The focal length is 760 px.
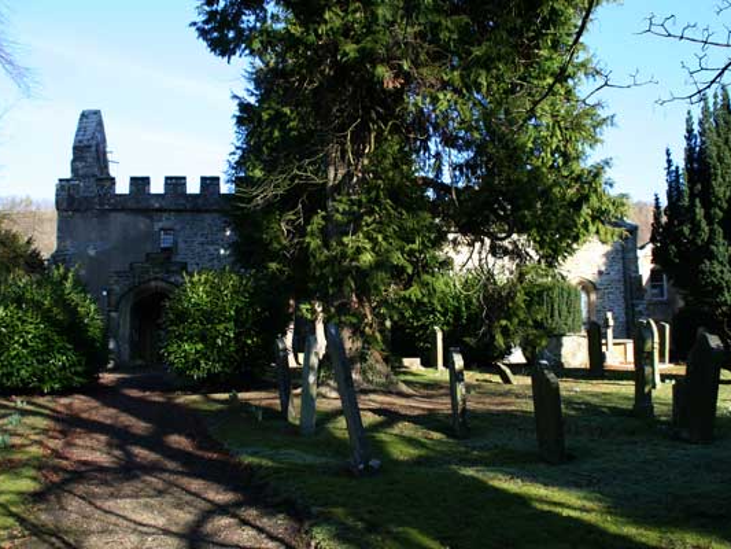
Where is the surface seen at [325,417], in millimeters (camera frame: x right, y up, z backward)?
(-614, -2213, -11784)

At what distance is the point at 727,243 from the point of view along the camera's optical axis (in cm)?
1703

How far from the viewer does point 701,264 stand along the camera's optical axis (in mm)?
17229

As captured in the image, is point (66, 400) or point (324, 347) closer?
point (66, 400)

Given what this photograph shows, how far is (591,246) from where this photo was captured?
33.9 meters

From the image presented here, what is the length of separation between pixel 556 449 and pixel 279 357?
520 centimetres

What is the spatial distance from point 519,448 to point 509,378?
800 cm

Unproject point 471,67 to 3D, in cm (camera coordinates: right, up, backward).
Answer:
(183, 357, -1315)

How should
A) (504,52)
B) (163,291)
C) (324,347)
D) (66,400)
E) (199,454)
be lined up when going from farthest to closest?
(163,291)
(324,347)
(66,400)
(504,52)
(199,454)

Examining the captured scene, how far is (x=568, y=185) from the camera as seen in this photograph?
47.0 ft

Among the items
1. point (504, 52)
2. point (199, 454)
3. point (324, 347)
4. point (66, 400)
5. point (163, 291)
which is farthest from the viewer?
point (163, 291)

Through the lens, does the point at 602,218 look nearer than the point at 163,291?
Yes

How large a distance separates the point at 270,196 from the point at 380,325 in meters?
3.51

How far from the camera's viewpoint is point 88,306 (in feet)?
57.6

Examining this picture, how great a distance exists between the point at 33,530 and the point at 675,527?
16.3 ft

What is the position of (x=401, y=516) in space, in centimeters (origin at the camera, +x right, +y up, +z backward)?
(29, -194, -611)

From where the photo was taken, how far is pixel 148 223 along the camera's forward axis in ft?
107

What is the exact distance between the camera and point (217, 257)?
3332cm

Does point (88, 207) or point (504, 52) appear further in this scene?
point (88, 207)

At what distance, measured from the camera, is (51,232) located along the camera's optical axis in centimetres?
6429

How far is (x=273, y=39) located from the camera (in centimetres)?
1331

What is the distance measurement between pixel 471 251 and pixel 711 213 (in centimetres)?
661

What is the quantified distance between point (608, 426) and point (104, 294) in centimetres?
2357
